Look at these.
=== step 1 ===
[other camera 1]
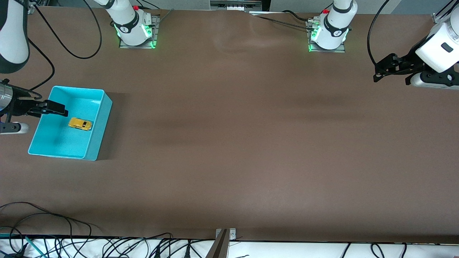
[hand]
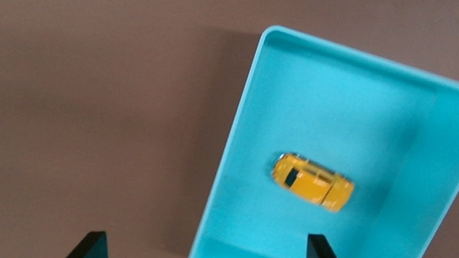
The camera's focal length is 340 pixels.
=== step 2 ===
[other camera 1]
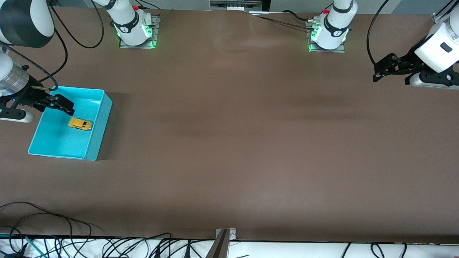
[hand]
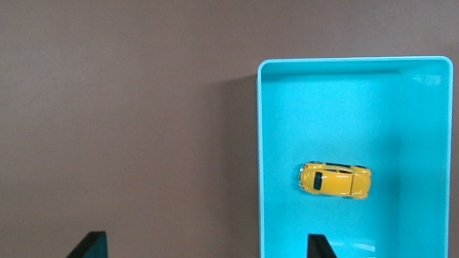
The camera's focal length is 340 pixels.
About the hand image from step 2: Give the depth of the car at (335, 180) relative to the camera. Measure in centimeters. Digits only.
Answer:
49.2
